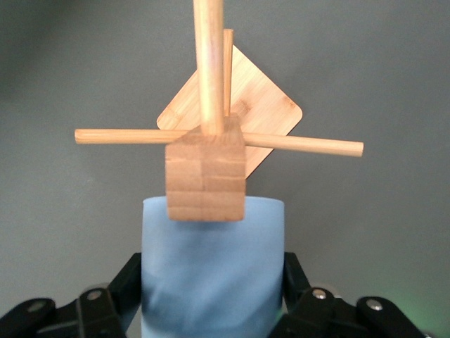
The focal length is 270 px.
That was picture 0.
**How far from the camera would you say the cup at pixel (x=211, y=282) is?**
About 10.9 cm.

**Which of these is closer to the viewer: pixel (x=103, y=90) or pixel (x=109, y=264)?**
Pixel (x=103, y=90).

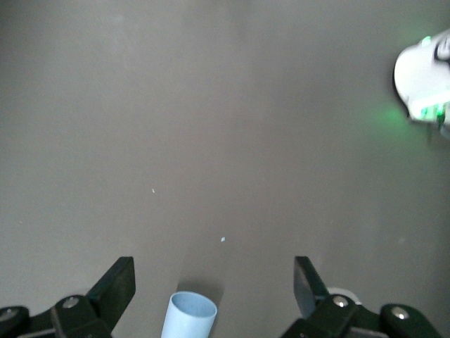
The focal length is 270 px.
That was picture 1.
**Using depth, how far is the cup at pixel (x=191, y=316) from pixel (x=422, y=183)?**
About 55.7 cm.

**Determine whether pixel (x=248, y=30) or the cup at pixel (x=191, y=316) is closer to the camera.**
The cup at pixel (x=191, y=316).

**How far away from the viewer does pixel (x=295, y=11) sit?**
About 56.1 cm.

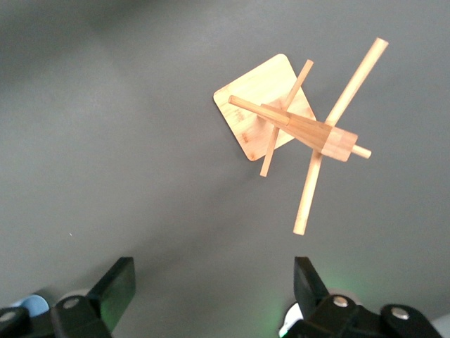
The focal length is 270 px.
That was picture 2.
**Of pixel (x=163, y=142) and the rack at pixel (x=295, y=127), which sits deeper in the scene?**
Pixel (x=163, y=142).

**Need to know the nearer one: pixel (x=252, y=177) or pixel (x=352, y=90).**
Pixel (x=352, y=90).

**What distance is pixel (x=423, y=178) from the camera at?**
About 61.9 cm.

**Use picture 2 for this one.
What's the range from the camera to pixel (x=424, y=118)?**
About 58.1 cm.

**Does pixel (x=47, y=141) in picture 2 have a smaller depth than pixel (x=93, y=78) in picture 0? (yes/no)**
No.

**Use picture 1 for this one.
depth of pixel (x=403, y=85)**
About 56.7 cm.

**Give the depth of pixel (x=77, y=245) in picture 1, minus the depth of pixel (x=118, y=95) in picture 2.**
-8.9 cm.

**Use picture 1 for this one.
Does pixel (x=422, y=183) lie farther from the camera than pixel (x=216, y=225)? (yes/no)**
Yes.

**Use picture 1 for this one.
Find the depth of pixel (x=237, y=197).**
About 50.3 cm.

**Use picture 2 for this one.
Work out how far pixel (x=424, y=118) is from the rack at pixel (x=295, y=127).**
About 44.7 cm.

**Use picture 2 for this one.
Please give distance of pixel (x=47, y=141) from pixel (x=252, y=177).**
About 42.8 cm.

